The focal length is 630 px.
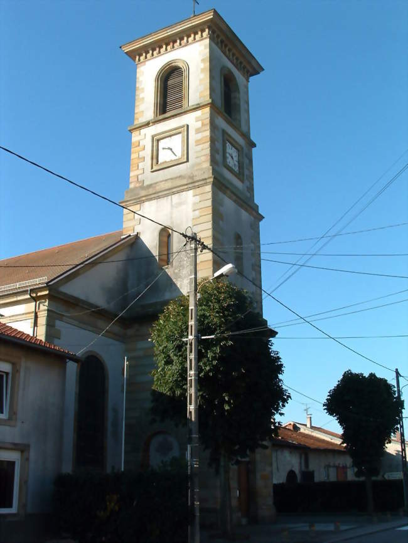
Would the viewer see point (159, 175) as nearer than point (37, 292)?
No

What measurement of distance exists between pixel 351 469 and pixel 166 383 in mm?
35604

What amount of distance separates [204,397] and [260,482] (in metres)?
8.04

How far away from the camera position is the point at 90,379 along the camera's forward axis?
2342cm

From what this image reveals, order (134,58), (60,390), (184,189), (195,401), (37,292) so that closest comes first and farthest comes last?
1. (195,401)
2. (60,390)
3. (37,292)
4. (184,189)
5. (134,58)

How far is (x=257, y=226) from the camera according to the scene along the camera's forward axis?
2998 cm

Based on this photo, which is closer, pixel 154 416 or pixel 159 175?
pixel 154 416

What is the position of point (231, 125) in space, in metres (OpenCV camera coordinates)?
(1.32, -7.04, 30.36)

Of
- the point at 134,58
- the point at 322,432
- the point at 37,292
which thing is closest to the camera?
the point at 37,292

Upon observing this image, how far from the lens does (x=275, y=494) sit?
115 feet

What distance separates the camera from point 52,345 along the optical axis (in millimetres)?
18500

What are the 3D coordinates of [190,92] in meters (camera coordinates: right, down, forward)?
(-0.64, -8.49, 29.83)

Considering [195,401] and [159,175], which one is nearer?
[195,401]

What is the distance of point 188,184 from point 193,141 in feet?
7.95

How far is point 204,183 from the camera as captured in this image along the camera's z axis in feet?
87.8

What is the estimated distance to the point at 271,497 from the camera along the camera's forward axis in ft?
84.7

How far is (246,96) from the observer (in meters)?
33.2

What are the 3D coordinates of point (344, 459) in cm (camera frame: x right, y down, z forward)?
(1111, 1487, 4962)

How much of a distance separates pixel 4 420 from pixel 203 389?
5789mm

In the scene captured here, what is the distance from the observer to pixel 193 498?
48.0 feet

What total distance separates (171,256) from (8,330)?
9.93 meters

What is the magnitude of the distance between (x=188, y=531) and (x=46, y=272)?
13.7m

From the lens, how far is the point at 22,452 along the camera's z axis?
16.7 meters
